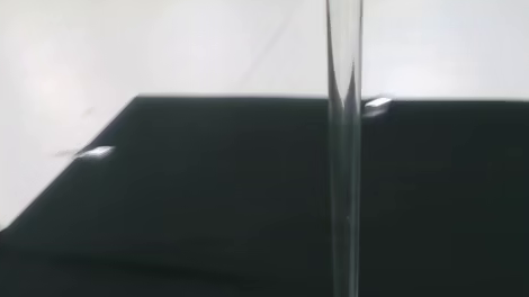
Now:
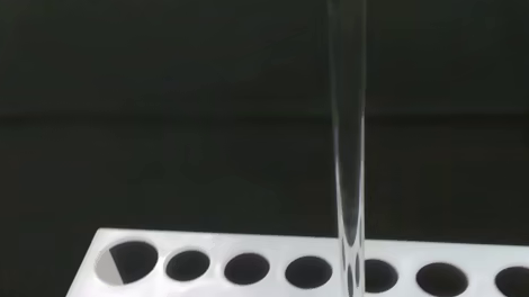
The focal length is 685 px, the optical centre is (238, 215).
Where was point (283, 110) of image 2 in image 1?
out of view
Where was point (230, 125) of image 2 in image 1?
out of view
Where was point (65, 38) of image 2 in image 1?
[275, 194]
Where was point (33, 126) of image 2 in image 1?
[253, 288]
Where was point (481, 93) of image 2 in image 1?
out of view
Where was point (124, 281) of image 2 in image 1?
out of view
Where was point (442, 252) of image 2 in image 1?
out of view
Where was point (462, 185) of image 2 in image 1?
out of view
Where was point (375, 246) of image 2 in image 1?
out of view
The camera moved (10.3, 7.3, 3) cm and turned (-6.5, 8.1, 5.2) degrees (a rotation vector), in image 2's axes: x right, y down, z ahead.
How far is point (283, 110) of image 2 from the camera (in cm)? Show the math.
Match in image 1: out of view, so can't triangulate
Depth ≈ 54.6 cm
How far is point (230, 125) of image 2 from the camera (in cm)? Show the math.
Match in image 1: out of view, so can't triangulate
Depth ≈ 54.2 cm
